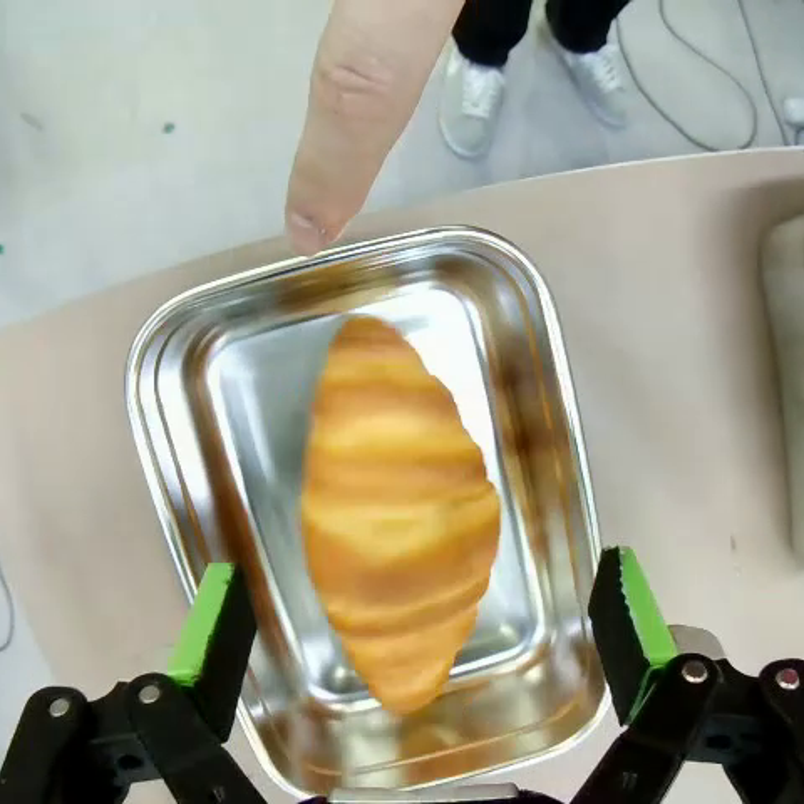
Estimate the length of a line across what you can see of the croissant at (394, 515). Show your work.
Actual span ~ 6.0 cm
Edges: (302, 515), (498, 515)
Span in pixels = 498 - 302 = 196 px
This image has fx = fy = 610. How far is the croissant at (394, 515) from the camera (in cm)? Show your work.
Distance from the camera = focal length * actual span / span in pixels = 610 * 6.0 / 196 = 18.7 cm
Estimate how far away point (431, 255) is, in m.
0.18
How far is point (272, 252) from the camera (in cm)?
21.2
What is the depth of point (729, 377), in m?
0.23
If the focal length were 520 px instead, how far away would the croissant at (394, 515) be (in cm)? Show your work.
Distance from the camera = focal length * actual span / span in pixels = 520 * 6.0 / 196 = 15.9 cm
